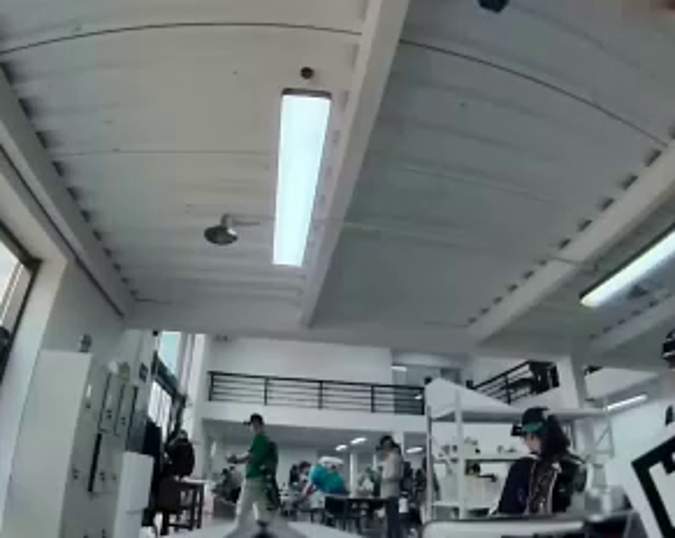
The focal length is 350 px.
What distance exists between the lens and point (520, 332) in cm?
394.7

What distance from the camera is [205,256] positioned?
107.40 inches

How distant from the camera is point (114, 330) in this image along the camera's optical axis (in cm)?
296.4

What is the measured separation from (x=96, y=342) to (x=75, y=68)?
2198 mm

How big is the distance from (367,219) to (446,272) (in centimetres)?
95.8

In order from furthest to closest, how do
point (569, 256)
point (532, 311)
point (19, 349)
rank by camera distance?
point (532, 311) > point (569, 256) > point (19, 349)

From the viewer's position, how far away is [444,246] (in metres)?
2.730

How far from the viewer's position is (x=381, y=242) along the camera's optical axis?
8.778 ft

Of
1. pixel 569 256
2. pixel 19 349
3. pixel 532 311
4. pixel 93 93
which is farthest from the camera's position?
pixel 532 311

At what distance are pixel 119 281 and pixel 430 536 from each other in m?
3.388

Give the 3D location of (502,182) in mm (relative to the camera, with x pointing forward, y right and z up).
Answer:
(2197, 1016, 556)

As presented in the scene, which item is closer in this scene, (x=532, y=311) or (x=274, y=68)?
(x=274, y=68)

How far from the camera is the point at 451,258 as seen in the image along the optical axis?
112.01 inches

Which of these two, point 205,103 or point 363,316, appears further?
point 363,316

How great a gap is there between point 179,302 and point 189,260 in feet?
2.604

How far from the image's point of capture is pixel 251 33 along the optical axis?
142.8 centimetres

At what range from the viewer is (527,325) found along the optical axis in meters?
3.790

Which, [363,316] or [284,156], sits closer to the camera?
[284,156]

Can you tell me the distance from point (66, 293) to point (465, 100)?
9.209 ft

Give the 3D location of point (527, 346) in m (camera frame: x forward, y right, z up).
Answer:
(3.892, 2.218, -0.806)

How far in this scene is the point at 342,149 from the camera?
179.5cm

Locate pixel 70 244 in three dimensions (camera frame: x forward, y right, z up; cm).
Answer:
(217.5, -193.2, 27.2)

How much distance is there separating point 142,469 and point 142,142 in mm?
2553
